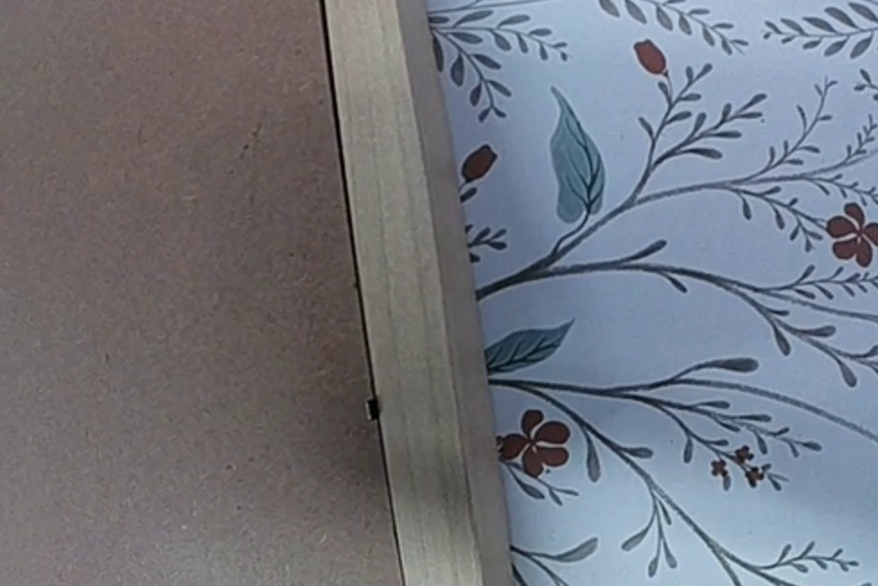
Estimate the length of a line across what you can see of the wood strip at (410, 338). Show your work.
Actual size ~ 2.6 cm
Edge pixels: (370, 344), (480, 329)
Size in the image = sqrt((480 - 370)**2 + (344 - 329)**2) = 111 px
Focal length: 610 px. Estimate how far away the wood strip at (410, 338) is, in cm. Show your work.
Distance from the camera = focal length * actual size / size in the image = 610 * 2.6 / 111 = 14.3 cm
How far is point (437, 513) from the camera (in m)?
0.129
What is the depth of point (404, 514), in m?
0.132
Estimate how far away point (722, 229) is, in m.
0.123
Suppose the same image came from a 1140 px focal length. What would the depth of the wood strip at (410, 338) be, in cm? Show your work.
Distance from the camera = focal length * actual size / size in the image = 1140 * 2.6 / 111 = 26.7 cm
